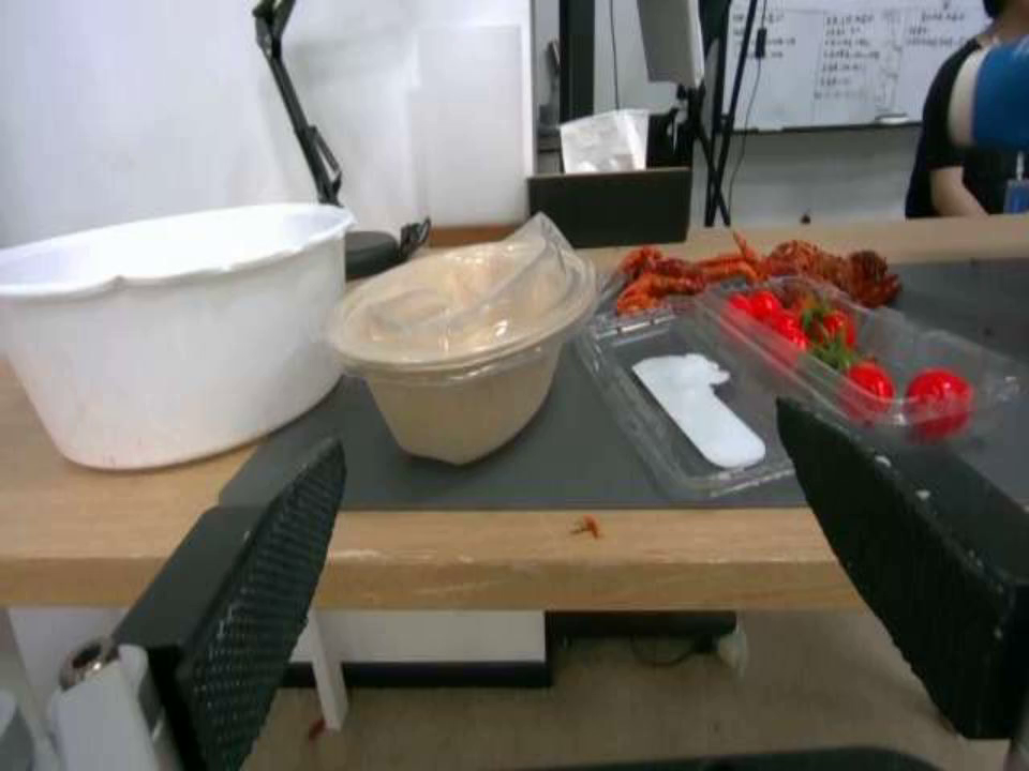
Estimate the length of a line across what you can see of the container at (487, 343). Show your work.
Actual size ≈ 13.4 cm
Endpoints: (427, 257), (535, 412)
Apparent size = √((535 − 427)² + (412 − 257)²) = 189 px
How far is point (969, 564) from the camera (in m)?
0.068
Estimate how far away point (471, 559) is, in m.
0.249
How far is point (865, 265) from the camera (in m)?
0.508
